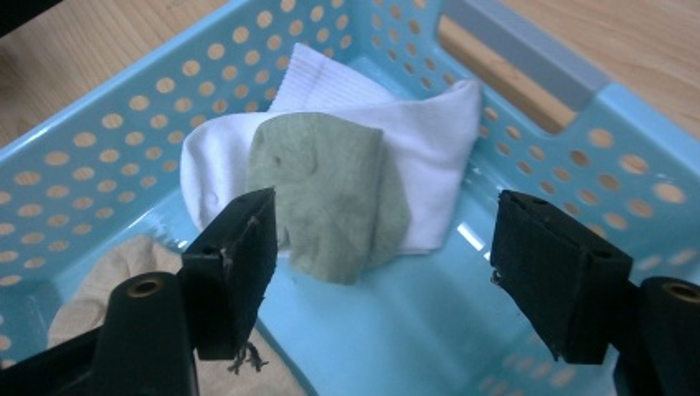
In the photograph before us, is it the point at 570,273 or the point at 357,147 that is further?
the point at 357,147

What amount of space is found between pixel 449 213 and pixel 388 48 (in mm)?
109

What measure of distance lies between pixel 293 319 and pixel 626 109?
0.578 feet

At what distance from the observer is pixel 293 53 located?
207 mm

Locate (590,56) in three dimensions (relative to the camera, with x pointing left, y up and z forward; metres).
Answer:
(-0.161, 0.094, 0.238)

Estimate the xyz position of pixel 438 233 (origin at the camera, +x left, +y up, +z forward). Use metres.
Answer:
(-0.048, -0.019, 0.192)

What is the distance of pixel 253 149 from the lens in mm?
204

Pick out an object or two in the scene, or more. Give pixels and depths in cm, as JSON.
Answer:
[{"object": "tan sock", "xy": [89, 289], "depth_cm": 19.5}, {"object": "white sock", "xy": [428, 124], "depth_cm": 17.9}, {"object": "light blue perforated basket", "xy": [527, 75], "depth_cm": 15.3}, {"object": "folded green sock", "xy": [331, 198], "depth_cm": 17.4}]

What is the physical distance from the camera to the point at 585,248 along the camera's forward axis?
6.9 cm

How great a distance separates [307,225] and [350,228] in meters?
0.021

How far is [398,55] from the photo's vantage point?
8.57 inches

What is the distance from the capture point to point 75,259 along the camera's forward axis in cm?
21.6

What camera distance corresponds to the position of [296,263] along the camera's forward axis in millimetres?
169

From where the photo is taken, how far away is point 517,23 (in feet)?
0.487

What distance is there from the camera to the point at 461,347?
0.181m

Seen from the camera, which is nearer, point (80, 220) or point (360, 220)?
point (360, 220)

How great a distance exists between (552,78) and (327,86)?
119 mm

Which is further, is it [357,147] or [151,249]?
[151,249]
